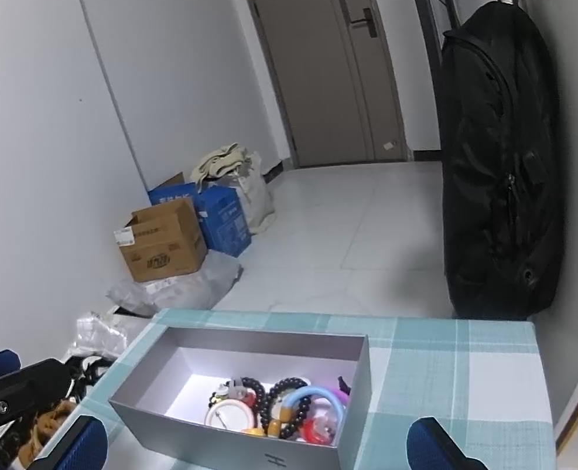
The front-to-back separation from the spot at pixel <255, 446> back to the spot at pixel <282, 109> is 234.0 cm.
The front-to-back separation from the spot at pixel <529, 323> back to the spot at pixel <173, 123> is 130.7 cm.
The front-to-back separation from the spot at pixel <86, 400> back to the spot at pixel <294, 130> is 227.5 cm.
